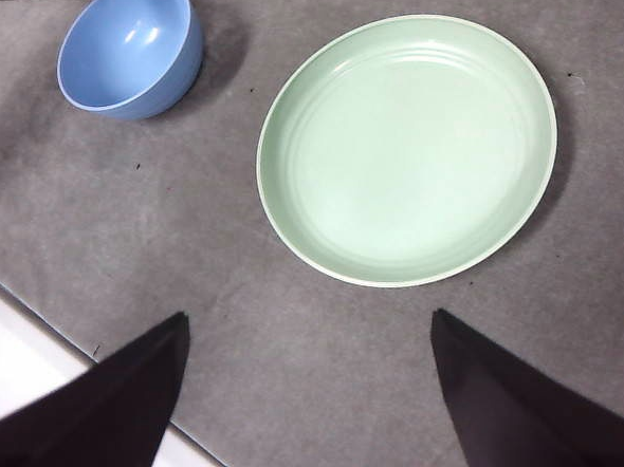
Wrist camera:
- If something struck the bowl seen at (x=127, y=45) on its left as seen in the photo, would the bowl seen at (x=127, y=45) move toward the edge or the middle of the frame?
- The middle.
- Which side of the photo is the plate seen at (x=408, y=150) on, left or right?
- Right.
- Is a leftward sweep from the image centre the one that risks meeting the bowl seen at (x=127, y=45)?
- Yes.
